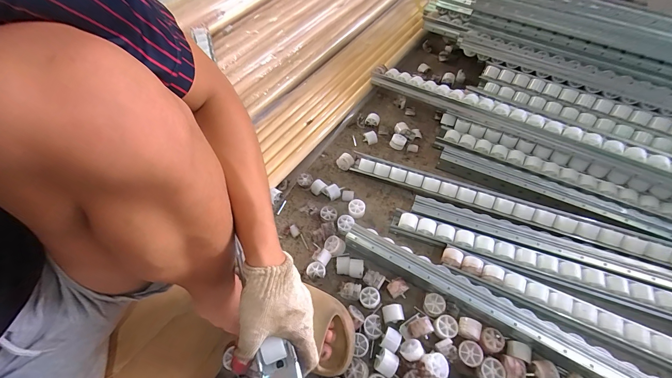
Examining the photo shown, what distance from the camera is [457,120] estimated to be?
28.86 inches

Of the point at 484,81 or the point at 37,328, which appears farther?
the point at 484,81

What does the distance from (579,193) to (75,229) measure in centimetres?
79.5

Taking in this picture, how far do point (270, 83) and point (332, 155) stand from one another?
286 millimetres

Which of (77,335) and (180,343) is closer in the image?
(77,335)

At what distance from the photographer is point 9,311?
0.960 ft

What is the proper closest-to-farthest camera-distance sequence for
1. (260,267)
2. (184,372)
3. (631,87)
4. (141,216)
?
1. (141,216)
2. (260,267)
3. (184,372)
4. (631,87)

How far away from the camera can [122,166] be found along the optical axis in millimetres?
186

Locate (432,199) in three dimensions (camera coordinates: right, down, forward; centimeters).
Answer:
(19.7, 2.2, 61.4)

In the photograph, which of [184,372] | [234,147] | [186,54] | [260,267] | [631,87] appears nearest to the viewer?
[186,54]

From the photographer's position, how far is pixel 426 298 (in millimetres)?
524

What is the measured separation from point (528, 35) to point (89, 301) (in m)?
0.99

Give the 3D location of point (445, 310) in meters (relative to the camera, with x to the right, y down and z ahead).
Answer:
(0.186, 0.207, 0.511)

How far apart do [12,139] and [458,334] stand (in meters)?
0.58

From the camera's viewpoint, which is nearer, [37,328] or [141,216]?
[141,216]

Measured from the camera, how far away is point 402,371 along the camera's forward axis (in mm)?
481

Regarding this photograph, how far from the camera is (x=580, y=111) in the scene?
679 millimetres

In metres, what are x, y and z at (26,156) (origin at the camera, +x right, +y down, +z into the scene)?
(-0.169, -0.018, 0.163)

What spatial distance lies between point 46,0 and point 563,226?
0.72 metres

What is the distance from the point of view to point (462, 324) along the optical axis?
1.621 feet

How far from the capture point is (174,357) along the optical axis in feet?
1.63

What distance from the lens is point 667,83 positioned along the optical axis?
61.7 centimetres

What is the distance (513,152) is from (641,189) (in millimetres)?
237
